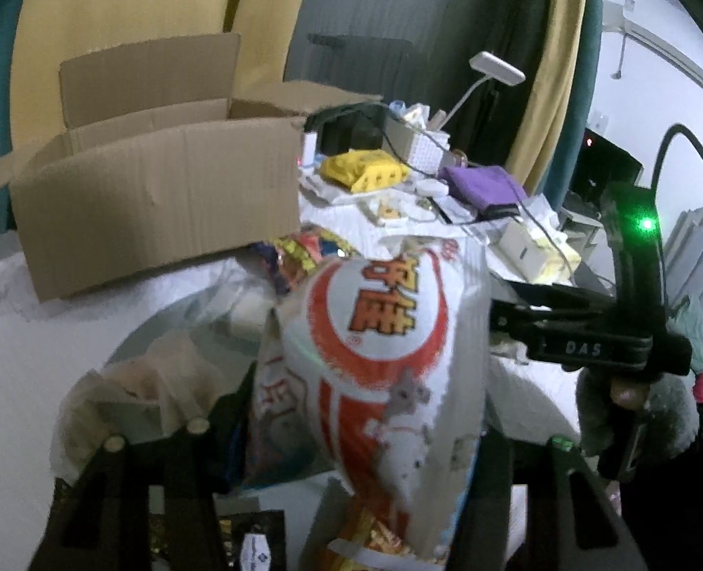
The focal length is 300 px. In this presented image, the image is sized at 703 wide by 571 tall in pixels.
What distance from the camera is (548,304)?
8.36 inches

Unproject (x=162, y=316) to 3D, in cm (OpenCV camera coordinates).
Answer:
(-15.8, 2.5, 21.3)

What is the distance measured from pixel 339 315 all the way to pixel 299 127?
230 millimetres

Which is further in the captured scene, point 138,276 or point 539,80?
point 539,80

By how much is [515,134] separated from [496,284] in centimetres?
93.6

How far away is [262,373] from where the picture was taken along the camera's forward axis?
8.0 cm

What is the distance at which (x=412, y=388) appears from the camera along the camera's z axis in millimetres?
66

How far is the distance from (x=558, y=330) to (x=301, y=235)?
219 mm

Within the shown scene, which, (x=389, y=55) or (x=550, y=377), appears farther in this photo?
(x=389, y=55)

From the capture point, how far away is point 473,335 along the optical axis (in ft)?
0.249

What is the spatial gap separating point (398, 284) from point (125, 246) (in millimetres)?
219

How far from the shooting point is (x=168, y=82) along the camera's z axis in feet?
0.927

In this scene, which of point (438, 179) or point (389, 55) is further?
point (389, 55)

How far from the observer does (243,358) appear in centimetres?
20.4

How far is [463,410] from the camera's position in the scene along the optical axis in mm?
64

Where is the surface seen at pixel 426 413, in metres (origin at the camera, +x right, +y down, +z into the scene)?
(0.018, 0.030, 0.064)

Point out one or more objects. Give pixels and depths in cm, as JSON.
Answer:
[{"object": "white-red bag", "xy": [386, 369], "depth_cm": 6.8}]

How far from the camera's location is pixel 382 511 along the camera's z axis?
0.196ft
